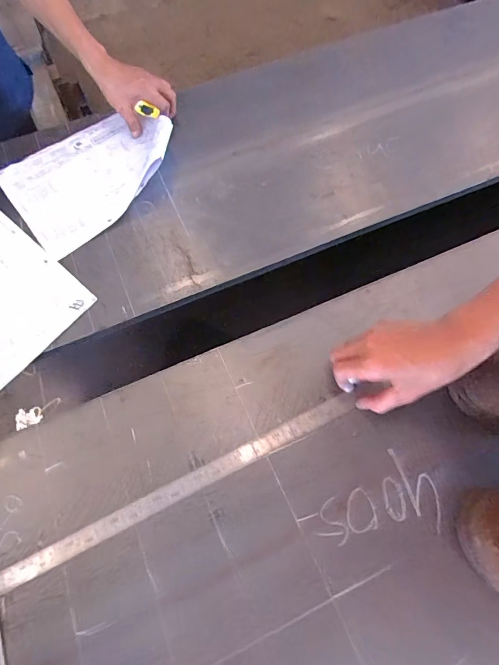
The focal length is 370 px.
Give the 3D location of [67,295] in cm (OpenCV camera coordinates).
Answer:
(-26.7, -5.6, 51.4)

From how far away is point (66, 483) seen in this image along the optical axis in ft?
1.383

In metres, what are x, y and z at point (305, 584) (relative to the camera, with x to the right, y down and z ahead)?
(0.051, 0.245, 0.408)

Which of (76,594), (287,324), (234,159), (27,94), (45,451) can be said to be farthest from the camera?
(27,94)

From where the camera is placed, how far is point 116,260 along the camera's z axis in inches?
21.33

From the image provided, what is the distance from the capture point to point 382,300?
53.3 centimetres

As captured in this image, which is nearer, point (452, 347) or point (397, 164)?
point (452, 347)

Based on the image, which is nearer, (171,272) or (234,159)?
(171,272)

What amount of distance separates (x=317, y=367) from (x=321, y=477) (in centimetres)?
12.8

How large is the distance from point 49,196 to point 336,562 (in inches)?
24.91

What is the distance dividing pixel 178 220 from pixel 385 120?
0.427 meters

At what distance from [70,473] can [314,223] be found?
479 millimetres

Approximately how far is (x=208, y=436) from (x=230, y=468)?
44 millimetres

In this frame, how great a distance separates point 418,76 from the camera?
29.35 inches

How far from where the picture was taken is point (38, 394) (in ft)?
2.682

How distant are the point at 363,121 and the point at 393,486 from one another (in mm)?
600

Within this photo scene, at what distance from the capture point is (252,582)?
0.404 meters

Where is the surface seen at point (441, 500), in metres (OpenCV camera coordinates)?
(0.200, 0.175, 0.446)

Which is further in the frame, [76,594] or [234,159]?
[234,159]

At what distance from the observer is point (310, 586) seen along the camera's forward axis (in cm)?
40.7

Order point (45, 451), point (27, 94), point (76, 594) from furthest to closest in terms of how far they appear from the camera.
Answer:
point (27, 94), point (45, 451), point (76, 594)

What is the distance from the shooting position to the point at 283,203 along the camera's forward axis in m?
0.598

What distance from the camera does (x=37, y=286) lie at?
0.517 m
